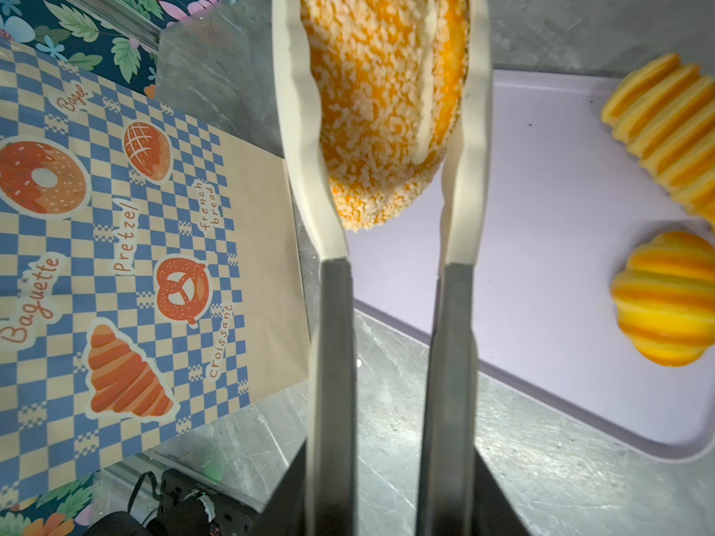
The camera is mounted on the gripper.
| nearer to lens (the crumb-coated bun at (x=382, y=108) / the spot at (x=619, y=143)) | The crumb-coated bun at (x=382, y=108). |
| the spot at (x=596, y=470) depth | 254mm. |
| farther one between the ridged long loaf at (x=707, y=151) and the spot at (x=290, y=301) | The spot at (x=290, y=301). |
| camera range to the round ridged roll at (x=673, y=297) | 195mm. |
